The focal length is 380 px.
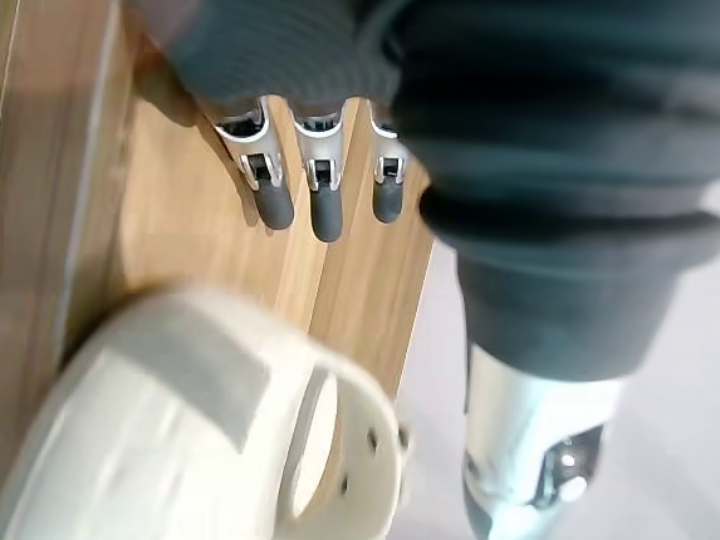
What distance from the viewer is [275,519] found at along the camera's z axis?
0.109m

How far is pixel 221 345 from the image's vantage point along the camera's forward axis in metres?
0.085

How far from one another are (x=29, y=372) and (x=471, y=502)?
7.4 cm

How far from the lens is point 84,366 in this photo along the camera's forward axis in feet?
0.198

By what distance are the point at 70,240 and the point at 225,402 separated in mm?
47

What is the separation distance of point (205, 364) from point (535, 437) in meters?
0.062

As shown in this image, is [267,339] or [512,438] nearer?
[512,438]

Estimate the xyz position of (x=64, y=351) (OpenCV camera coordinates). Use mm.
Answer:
(-40, 11, 51)

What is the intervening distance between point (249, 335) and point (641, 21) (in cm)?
8.9

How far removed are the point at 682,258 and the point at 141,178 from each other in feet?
0.244

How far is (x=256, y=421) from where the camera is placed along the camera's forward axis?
0.300ft

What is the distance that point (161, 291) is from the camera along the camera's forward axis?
0.266 ft

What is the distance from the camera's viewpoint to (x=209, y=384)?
78mm

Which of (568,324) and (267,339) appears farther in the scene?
(267,339)

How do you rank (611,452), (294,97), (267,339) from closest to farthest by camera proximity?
(294,97), (267,339), (611,452)

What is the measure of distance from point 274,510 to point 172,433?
5.6 centimetres

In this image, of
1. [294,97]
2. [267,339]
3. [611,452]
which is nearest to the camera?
[294,97]

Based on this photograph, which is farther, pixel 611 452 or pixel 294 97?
pixel 611 452

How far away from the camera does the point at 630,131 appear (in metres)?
0.037

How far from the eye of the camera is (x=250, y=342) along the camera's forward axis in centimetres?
9.4

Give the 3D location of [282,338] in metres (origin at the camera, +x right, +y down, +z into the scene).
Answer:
(-0.023, 0.020, 0.110)

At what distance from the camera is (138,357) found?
6.5 centimetres

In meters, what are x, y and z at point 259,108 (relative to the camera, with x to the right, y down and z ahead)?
(-0.021, -0.034, 0.082)
